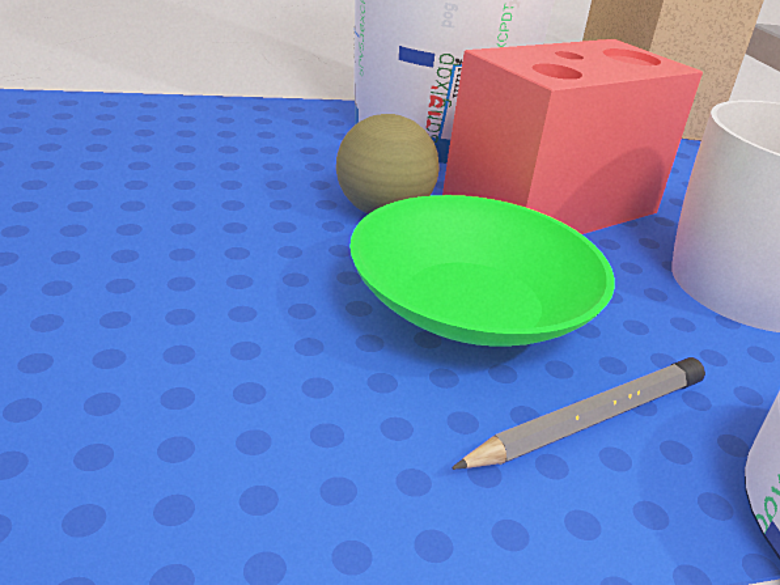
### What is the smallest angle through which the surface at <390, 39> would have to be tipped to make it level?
about 87 deg

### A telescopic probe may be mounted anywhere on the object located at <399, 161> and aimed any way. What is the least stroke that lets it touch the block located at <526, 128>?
about 0.4 inches

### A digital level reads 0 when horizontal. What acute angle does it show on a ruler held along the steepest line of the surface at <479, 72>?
about 90 deg

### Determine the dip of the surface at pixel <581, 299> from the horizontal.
about 44 deg

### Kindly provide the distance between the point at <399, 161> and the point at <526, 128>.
about 2.0 inches

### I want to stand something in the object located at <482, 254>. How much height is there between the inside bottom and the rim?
about 0.7 inches

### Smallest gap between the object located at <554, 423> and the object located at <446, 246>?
about 0.8 inches

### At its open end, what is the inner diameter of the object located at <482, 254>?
about 3.3 inches

